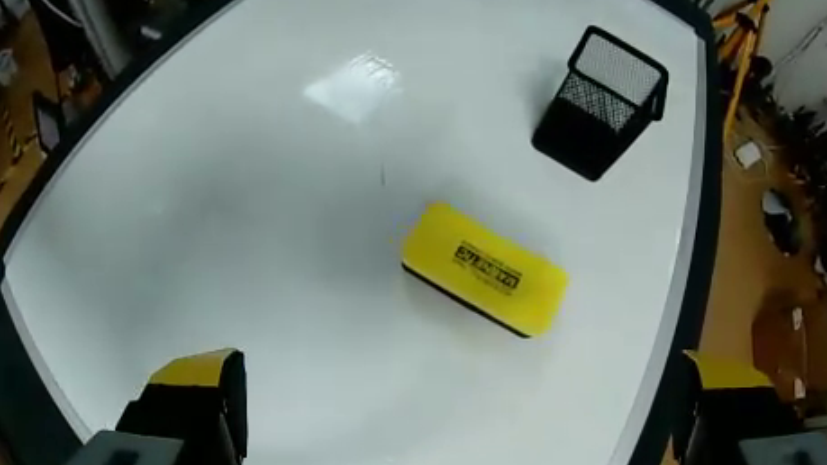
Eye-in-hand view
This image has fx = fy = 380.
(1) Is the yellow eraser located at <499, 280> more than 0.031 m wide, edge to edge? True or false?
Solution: true
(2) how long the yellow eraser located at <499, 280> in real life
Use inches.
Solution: 4.3
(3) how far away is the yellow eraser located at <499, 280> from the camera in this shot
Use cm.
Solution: 24.1
